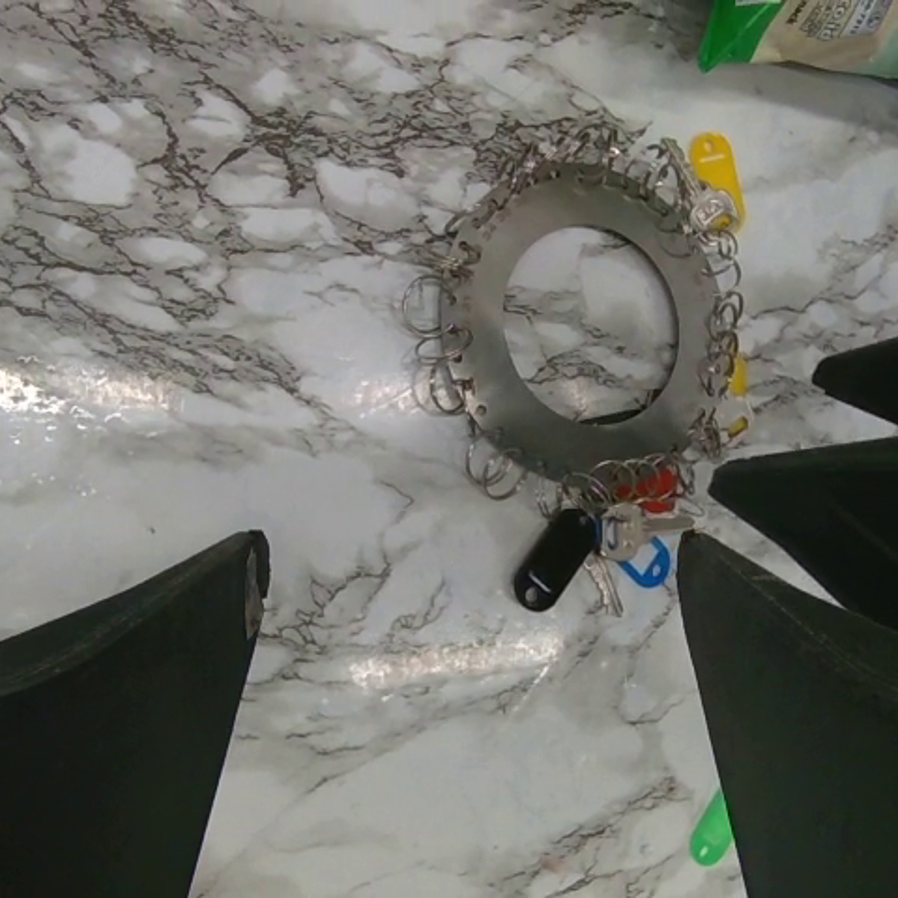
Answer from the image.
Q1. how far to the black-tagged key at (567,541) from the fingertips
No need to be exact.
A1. That's about 6 inches.

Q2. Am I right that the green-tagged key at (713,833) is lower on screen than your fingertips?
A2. Yes.

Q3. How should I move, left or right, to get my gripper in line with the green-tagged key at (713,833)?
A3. Should be right.

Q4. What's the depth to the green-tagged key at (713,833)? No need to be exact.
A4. Its depth is about 14 inches.

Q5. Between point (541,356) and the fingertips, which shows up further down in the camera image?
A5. In the camera image, the fingertips appear further down.

